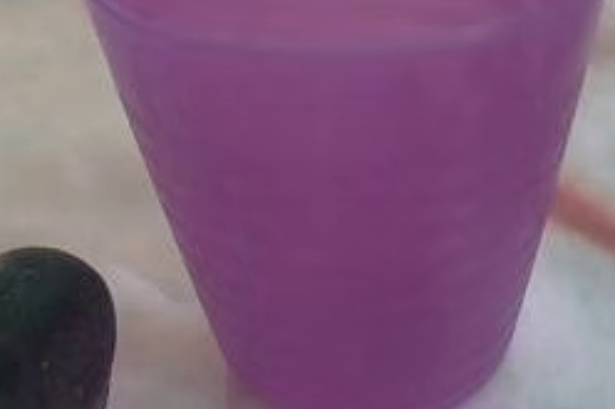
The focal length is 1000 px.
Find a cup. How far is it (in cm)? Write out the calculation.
Pixel: (388, 239)
Endpoints: (159, 195), (590, 38)
Size in the image = √((590 - 159)² + (195 - 38)²) = 459 px
Real size ≈ 6.2 cm
Distance from the camera = focal length × real size / size in the image = 1000 × 6.2 / 459 = 13.5 cm
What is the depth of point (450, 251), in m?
0.138
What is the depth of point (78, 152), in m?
0.237
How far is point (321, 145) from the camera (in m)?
0.118
